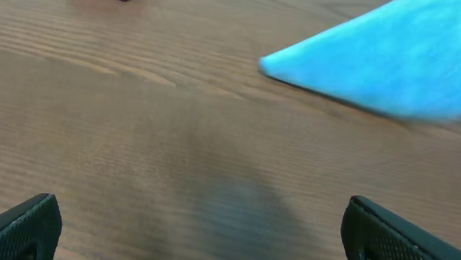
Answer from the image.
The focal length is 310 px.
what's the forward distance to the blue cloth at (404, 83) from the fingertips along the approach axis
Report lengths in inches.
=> approx. 8.1 inches
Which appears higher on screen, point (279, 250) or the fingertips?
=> the fingertips
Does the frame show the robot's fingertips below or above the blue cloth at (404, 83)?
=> below
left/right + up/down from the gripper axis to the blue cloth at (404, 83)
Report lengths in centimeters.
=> right 19.9 centimeters and down 4.2 centimeters
